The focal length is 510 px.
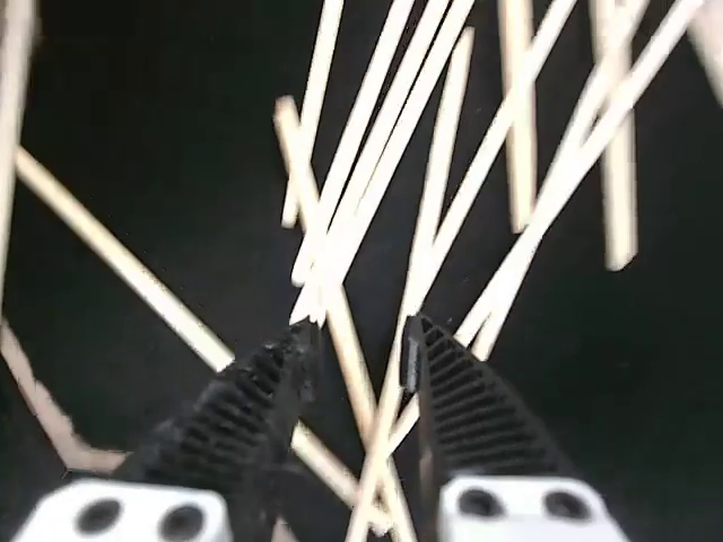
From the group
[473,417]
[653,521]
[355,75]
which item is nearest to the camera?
[473,417]

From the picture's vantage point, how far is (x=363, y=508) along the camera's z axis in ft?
0.622

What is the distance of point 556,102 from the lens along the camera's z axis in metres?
0.167

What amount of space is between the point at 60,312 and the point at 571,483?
158 mm

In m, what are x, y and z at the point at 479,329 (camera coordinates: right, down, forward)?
(0.044, 0.023, 0.181)

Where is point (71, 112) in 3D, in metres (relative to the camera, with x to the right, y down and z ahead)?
(-0.086, -0.046, 0.156)

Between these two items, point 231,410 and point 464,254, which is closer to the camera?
point 231,410

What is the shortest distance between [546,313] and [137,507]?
0.148 m

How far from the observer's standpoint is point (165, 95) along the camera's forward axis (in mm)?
157

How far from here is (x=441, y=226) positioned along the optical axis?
171 millimetres

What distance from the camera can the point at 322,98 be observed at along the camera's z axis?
0.160 metres

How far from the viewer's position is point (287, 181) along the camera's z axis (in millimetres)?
165

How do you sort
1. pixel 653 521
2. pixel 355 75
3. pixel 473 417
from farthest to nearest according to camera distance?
pixel 653 521 → pixel 355 75 → pixel 473 417

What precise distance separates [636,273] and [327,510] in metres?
0.141

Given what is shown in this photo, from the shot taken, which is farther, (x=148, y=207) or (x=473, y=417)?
(x=148, y=207)

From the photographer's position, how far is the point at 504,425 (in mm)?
93

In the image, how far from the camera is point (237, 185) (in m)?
0.164

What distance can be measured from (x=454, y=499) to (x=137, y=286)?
0.129 meters

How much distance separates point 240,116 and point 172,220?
4.0 cm

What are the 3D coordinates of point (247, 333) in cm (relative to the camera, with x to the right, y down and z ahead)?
(-3.6, 2.4, 17.5)

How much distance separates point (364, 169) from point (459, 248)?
0.042 m

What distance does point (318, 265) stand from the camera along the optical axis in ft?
0.562

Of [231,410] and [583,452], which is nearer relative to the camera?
[231,410]
